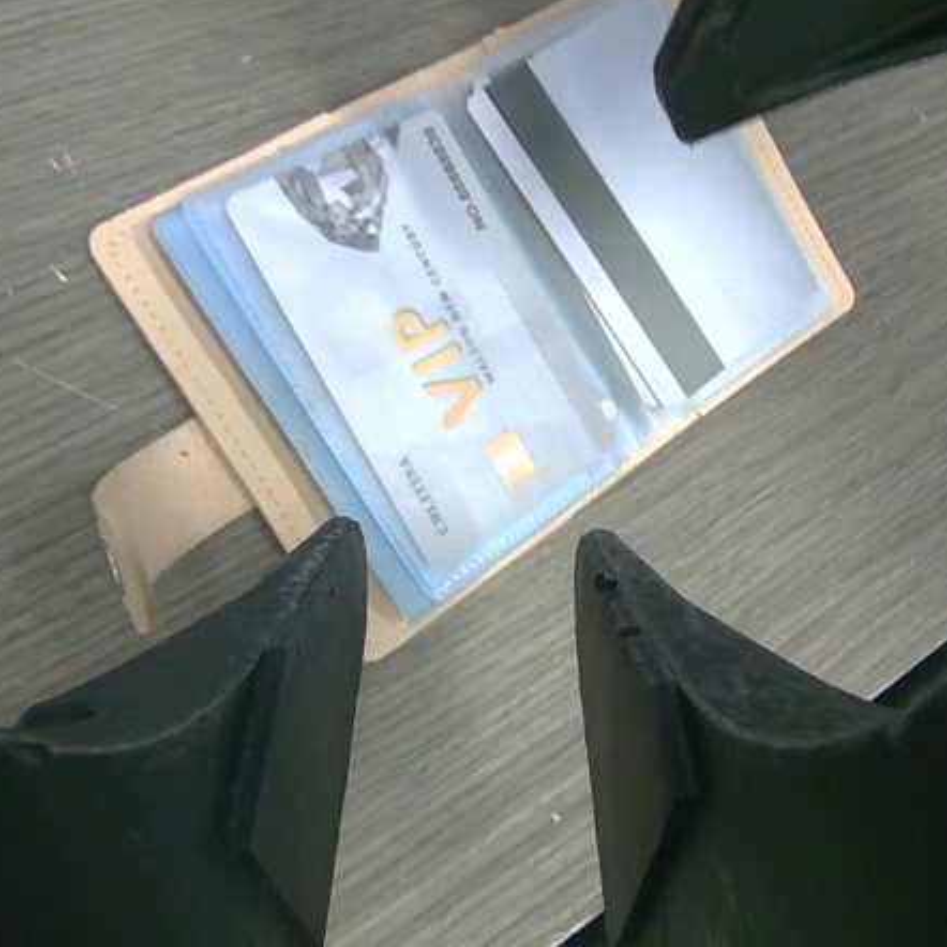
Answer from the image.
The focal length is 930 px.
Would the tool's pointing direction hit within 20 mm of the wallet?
yes

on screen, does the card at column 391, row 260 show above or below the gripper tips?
above

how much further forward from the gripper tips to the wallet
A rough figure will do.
about 70 mm

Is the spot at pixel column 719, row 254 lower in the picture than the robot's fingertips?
no

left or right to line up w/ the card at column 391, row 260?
left

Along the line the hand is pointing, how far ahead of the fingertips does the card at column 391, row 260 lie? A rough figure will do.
about 73 mm

